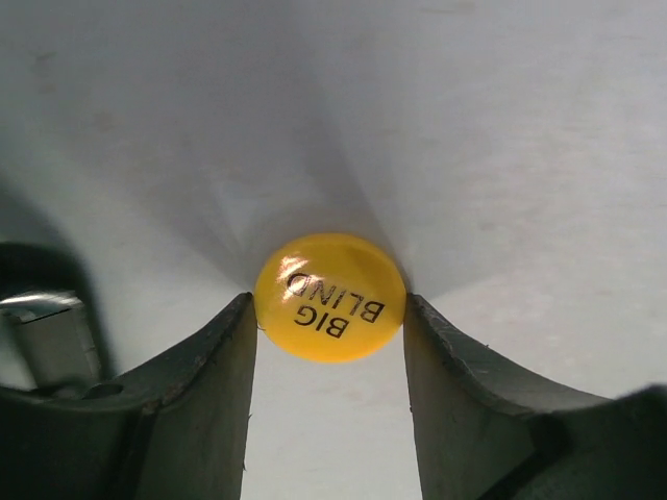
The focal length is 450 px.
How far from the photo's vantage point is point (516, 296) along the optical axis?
5.79 inches

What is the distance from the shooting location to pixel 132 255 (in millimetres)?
154

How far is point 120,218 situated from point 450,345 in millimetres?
111

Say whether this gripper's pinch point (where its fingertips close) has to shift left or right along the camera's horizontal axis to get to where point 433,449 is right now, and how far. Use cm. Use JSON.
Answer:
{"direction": "right", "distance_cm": 2.5}

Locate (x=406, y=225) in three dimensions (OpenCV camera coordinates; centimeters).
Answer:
(2.3, -0.7, 13.7)

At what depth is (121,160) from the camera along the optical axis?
0.135 metres

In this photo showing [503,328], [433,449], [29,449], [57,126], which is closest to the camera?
[29,449]

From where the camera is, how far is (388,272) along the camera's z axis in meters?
0.140

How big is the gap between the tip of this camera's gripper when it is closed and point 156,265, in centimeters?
6.2

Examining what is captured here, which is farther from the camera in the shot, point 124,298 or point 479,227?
point 124,298

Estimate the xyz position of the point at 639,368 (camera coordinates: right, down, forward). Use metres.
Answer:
(0.110, 0.042, 0.158)

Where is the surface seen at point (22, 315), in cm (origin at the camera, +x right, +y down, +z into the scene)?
(-10.0, 2.1, 14.4)

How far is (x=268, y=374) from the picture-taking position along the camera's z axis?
17.9cm

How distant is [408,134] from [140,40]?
7.5cm

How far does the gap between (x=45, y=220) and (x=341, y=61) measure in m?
0.112

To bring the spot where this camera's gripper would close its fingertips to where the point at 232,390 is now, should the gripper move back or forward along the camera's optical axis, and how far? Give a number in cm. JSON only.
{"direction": "back", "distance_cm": 3.9}

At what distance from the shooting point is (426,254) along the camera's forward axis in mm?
142

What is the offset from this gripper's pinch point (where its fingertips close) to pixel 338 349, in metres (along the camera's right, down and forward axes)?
(0.002, 0.016, 0.005)

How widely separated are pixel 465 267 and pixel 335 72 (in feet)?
0.235

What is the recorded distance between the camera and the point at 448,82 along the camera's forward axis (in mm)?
114

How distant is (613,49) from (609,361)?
0.107 m

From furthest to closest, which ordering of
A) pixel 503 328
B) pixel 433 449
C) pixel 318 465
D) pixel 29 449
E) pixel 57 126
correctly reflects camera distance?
pixel 318 465 > pixel 503 328 > pixel 57 126 > pixel 433 449 > pixel 29 449

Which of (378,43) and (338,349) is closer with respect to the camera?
(378,43)

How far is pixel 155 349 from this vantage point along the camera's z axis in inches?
7.00

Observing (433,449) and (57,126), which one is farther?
(57,126)

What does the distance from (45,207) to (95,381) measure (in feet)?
0.222

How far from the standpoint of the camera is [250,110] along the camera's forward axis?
12.3 centimetres
